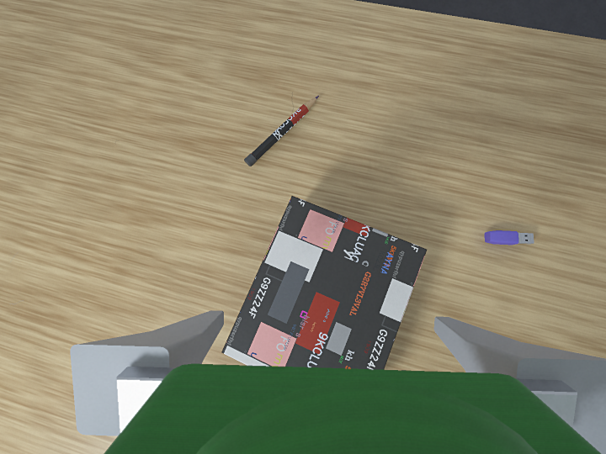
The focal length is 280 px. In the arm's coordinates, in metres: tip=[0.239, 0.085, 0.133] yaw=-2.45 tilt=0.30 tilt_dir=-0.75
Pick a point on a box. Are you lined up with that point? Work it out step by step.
Box: pixel (325, 294)
Where the gripper would land: (326, 310)
Error right in the image ≈ -0.001 m
Error up in the image ≈ 0.010 m
Image right, in the arm's axes = (cos(yaw), sin(yaw)) = (cos(-2.45), sin(-2.45)) = (-0.770, -0.638)
Image up, in the arm's axes = (-sin(yaw), cos(yaw)) = (0.638, -0.770)
Move = error right × image right + error up × image up = -0.001 × (-0.770, -0.638) + 0.010 × (0.638, -0.770) = (0.007, -0.007) m
Goal = tip + move = (0.239, 0.085) + (0.007, -0.007) = (0.246, 0.078) m
Length of the move = √(0.007² + (-0.007)²) = 0.010 m
Lined up (within 0.02 m)? 0.010 < 0.02, so yes
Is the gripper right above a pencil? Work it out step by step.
Pencil: pixel (279, 133)
Where the gripper would land: (326, 310)
Error right in the image ≈ -0.041 m
Error up in the image ≈ 0.146 m
Image right, in the arm's axes = (cos(yaw), sin(yaw)) = (cos(-2.45), sin(-2.45)) = (-0.770, -0.638)
Image up, in the arm's axes = (-sin(yaw), cos(yaw)) = (0.638, -0.770)
Move = error right × image right + error up × image up = -0.041 × (-0.770, -0.638) + 0.146 × (0.638, -0.770) = (0.125, -0.086) m
Goal = tip + move = (0.239, 0.085) + (0.125, -0.086) = (0.364, -0.001) m
Length of the move = √(0.125² + (-0.086)²) = 0.152 m
Lined up (within 0.02 m)? 0.152 ≥ 0.02, so no
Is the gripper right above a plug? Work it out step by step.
Plug: pixel (508, 237)
Where the gripper would land: (326, 310)
Error right in the image ≈ 0.142 m
Error up in the image ≈ 0.054 m
Image right, in the arm's axes = (cos(yaw), sin(yaw)) = (cos(-2.45), sin(-2.45)) = (-0.770, -0.638)
Image up, in the arm's axes = (-sin(yaw), cos(yaw)) = (0.638, -0.770)
Move = error right × image right + error up × image up = 0.142 × (-0.770, -0.638) + 0.054 × (0.638, -0.770) = (-0.075, -0.132) m
Goal = tip + move = (0.239, 0.085) + (-0.075, -0.132) = (0.164, -0.047) m
Length of the move = √((-0.075)² + (-0.132)²) = 0.152 m
Lined up (within 0.02 m)? 0.152 ≥ 0.02, so no
